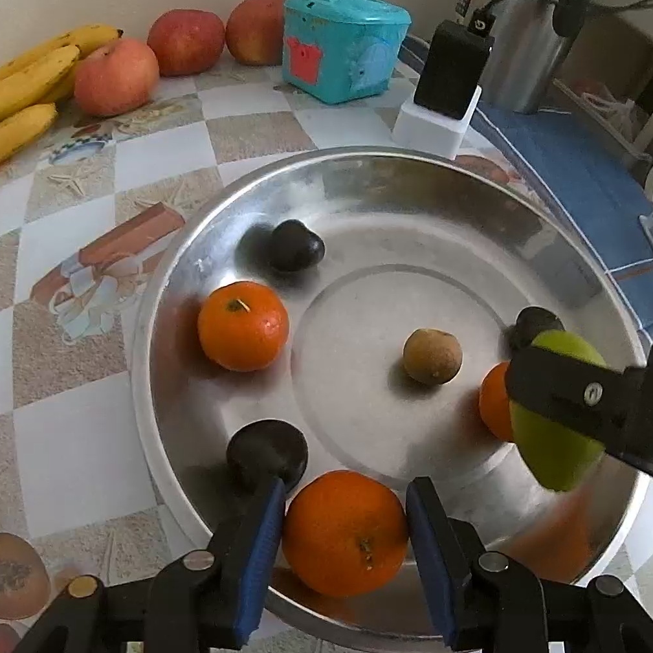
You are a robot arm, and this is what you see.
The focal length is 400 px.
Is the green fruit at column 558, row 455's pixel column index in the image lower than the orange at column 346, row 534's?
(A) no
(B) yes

(A) no

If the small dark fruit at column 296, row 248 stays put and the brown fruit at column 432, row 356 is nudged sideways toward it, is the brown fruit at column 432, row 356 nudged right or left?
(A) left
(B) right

(A) left

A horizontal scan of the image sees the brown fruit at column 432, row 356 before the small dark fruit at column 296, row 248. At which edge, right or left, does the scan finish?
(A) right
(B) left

(B) left

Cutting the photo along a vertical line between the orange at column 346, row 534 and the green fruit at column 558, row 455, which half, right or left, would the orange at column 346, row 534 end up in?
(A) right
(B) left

(B) left

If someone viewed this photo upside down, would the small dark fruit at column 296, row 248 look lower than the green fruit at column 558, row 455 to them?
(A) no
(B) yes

(B) yes

